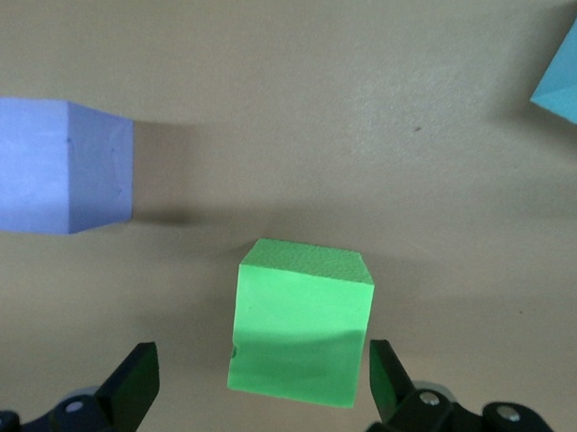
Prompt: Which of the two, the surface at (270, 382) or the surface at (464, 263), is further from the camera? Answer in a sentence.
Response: In this photo, of the surface at (270, 382) and the surface at (464, 263), the more distant one is the surface at (464, 263).

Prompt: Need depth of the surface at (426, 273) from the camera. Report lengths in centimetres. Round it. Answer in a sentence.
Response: The camera sees the surface at (426, 273) at a depth of 21 cm.

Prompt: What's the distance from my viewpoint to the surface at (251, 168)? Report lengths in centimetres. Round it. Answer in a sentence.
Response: The z-distance from the camera to the surface at (251, 168) is 21 cm.

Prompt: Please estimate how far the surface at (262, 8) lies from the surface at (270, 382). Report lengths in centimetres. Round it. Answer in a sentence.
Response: The straight-line distance between the surface at (262, 8) and the surface at (270, 382) is 19 cm.

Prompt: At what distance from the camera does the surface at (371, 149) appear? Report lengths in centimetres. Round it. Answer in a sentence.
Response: Seen from the camera, the surface at (371, 149) lies at a depth of 20 cm.

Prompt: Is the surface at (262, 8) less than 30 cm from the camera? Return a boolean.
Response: True

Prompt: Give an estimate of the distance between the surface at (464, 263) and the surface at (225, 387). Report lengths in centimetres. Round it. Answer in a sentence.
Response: From the surface at (464, 263) to the surface at (225, 387) it is 16 cm.

